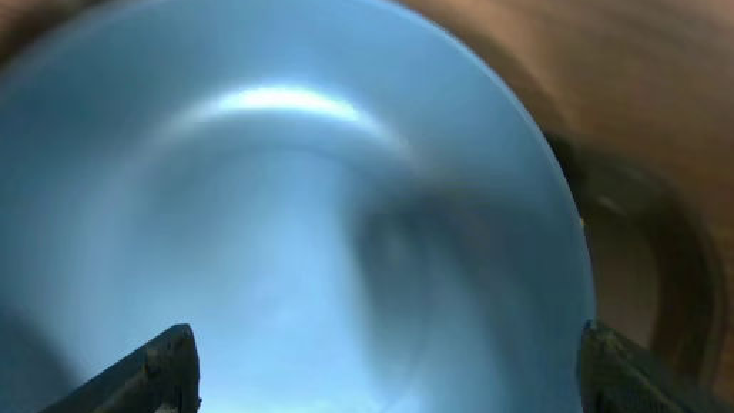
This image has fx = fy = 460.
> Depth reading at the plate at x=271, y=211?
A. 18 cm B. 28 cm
A
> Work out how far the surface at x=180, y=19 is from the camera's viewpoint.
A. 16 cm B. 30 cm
A
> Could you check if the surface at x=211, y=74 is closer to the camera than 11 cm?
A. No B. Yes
A
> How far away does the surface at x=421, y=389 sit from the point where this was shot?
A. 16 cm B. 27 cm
A
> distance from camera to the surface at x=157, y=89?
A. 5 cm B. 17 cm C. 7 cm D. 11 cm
B
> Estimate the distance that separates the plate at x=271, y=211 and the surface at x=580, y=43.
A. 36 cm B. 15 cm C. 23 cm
B
